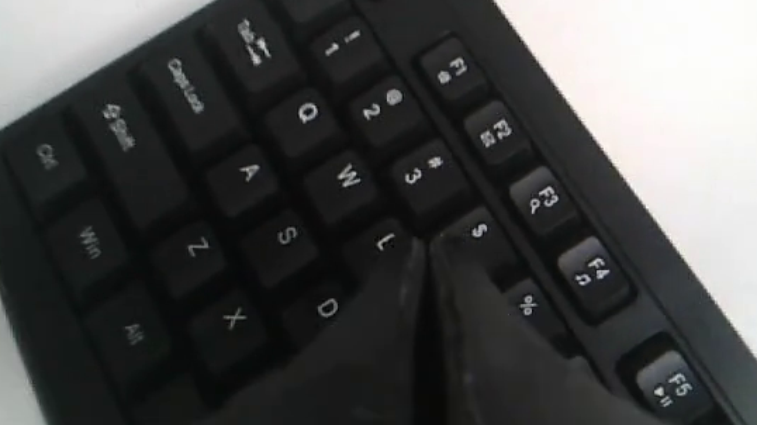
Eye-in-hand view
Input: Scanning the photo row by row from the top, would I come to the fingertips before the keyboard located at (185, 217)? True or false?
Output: False.
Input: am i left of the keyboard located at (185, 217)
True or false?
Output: False.
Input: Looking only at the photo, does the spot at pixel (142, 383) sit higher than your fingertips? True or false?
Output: False.
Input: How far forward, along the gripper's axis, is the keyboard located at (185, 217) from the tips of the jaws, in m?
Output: Approximately 0.048 m.
